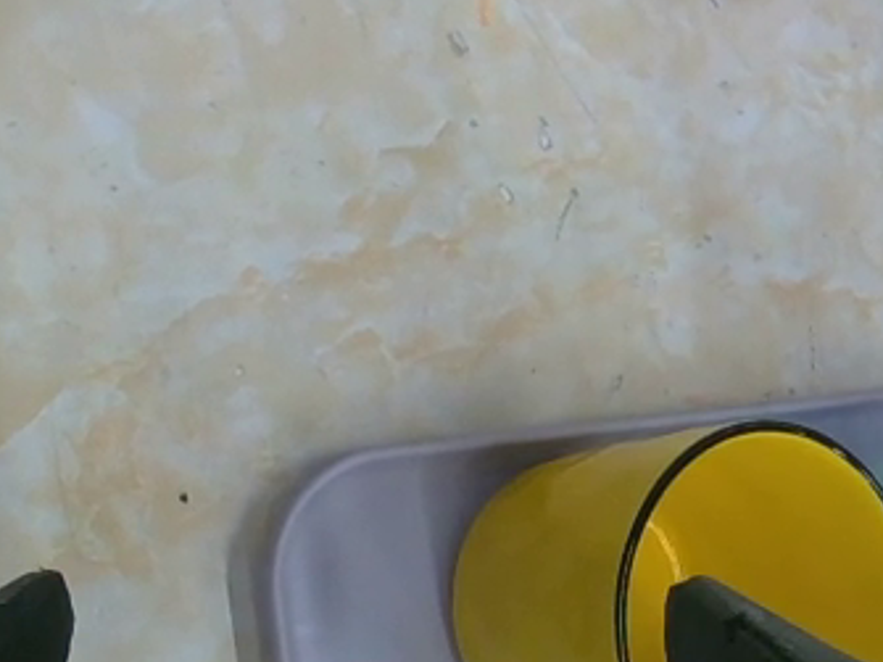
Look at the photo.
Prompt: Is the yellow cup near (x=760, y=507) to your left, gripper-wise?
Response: No

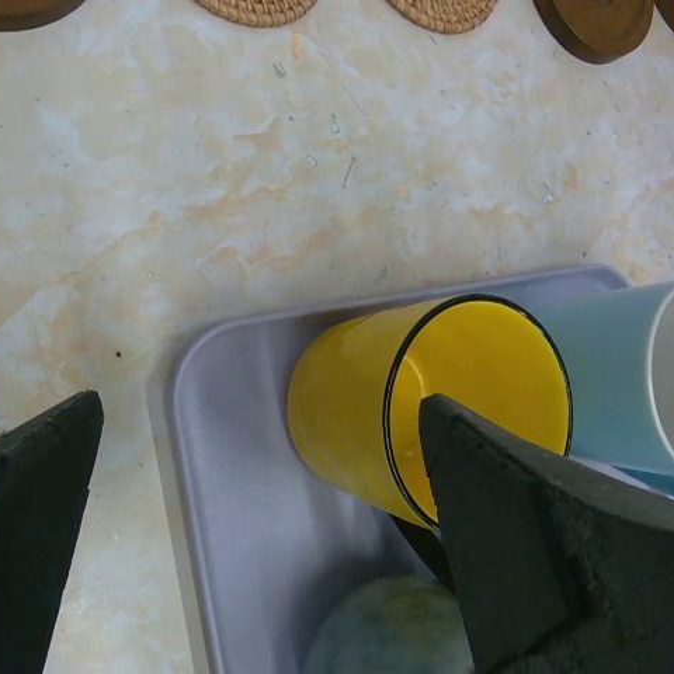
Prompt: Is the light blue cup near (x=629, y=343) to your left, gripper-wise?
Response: No

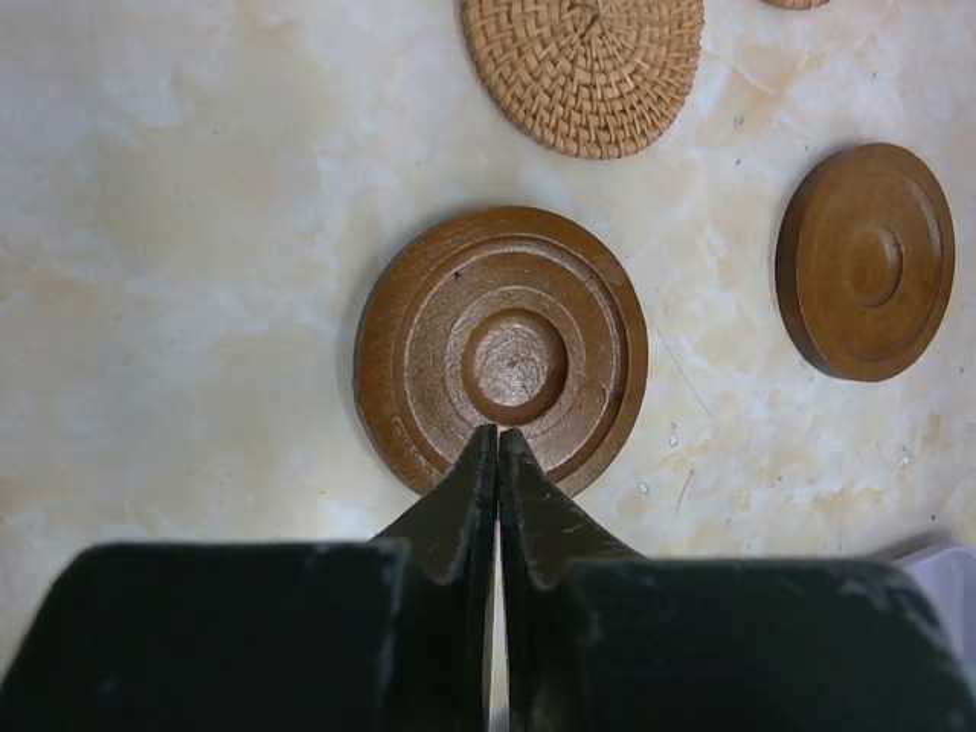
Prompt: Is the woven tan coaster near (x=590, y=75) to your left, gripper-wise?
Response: No

